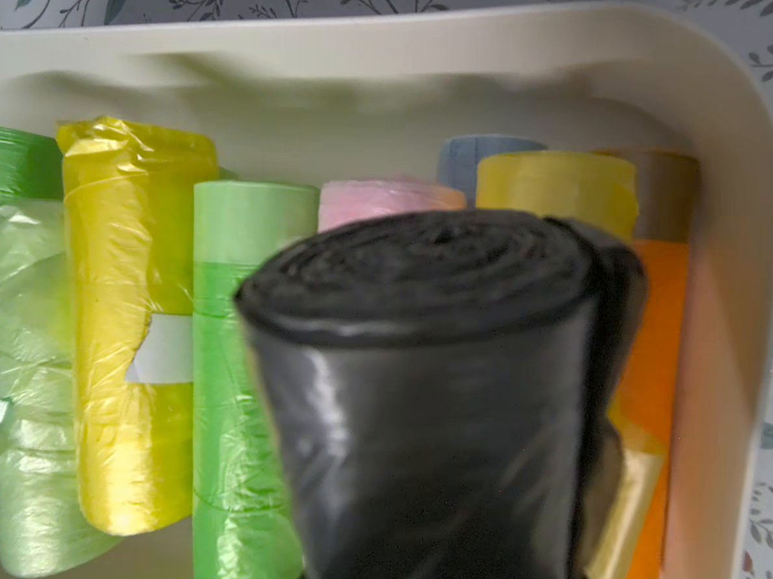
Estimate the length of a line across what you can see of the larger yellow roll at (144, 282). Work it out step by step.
Real size ≈ 13.8 cm
Edge pixels: (135, 124), (160, 527)
Size in pixels = √((160 - 135)² + (527 - 124)²) = 404 px
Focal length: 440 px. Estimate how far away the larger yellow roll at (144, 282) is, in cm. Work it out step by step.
Depth = focal length · real size / size in pixels = 440 · 13.8 / 404 = 15.0 cm
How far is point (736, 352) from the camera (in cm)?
12.3
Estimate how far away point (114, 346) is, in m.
0.155
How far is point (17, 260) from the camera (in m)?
0.166
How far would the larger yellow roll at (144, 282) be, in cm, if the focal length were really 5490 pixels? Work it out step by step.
Depth = focal length · real size / size in pixels = 5490 · 13.8 / 404 = 187.5 cm
